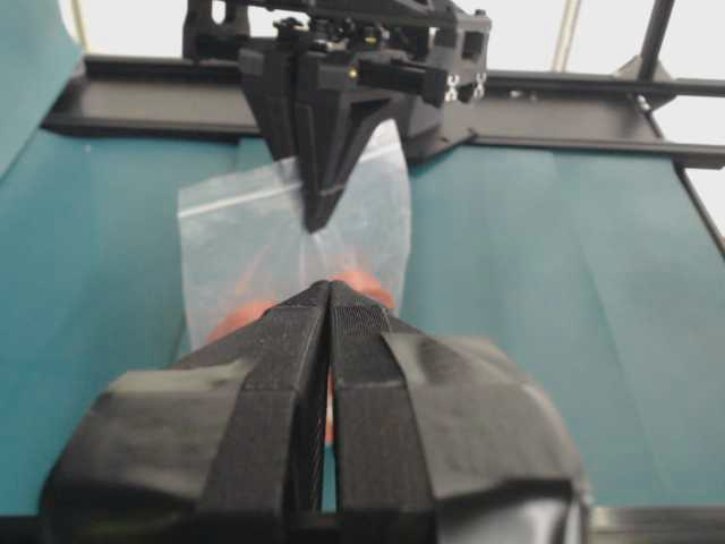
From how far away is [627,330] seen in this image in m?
0.53

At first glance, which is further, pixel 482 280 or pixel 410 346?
pixel 482 280

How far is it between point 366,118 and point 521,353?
21.0cm

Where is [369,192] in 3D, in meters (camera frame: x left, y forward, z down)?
(-0.013, 0.444, -0.047)

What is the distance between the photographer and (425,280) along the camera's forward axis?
1.858 feet

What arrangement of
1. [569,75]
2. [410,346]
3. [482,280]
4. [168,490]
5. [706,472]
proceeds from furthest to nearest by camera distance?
[569,75] → [482,280] → [706,472] → [410,346] → [168,490]

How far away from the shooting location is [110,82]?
836 millimetres

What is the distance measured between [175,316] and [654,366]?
1.130 ft

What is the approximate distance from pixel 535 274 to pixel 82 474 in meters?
0.54

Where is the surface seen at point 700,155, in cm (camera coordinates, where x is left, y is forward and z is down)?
(-35.1, 71.7, -11.2)

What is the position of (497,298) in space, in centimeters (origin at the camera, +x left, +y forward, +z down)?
(-11.4, 55.1, 2.3)

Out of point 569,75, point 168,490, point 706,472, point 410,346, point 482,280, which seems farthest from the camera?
point 569,75

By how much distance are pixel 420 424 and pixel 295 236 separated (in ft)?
1.16

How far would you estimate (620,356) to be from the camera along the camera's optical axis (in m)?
0.51

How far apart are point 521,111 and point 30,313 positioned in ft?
1.76

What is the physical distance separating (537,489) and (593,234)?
59.6cm

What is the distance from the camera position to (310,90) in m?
0.38

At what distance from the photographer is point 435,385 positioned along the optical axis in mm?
80

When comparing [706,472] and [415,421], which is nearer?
[415,421]

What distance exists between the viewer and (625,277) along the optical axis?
1.895 ft

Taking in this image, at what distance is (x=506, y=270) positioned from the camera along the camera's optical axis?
0.58 metres

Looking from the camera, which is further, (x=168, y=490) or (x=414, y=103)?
(x=414, y=103)

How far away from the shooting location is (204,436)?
0.07 metres
